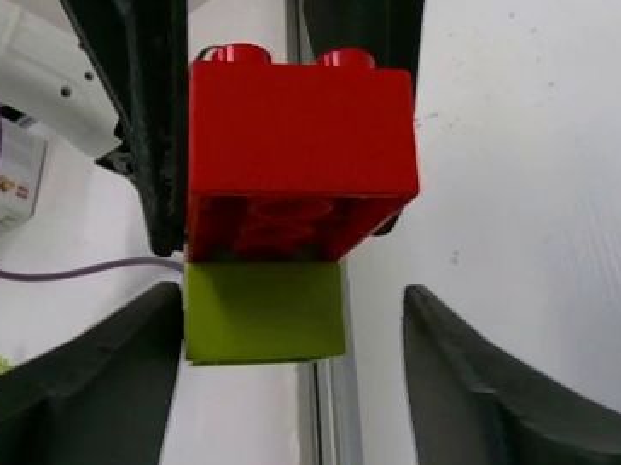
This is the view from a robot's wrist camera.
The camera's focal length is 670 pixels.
<question>How much is the distance from the spot at pixel (82, 96) to the lime brick at (263, 312)? Roughly is fine. Don't use digits.</question>
<answer>thirty-five centimetres</answer>
<question>What's the camera's distance to the lime brick at (263, 312)? Roughly is fine. Don't use digits.</question>
<answer>thirteen centimetres</answer>
<question>Has the spot at pixel (321, 310) got more than 30 centimetres of space between it and the camera? (yes/no)</question>
<answer>no</answer>
<question>quick check: the spot at pixel (270, 179) or the spot at pixel (377, 263) closer to cam?</question>
<answer>the spot at pixel (270, 179)</answer>
<question>Of the spot at pixel (82, 96) and the spot at pixel (475, 351), which has the smaller depth?</question>
<answer>the spot at pixel (475, 351)</answer>
<question>farther from camera: the spot at pixel (118, 227) than the spot at pixel (313, 457)? (yes/no)</question>
<answer>yes</answer>
<question>How far are the spot at pixel (475, 351) and the spot at pixel (321, 310) from each other? Roughly is fine. Don't use digits.</question>
<answer>four centimetres</answer>
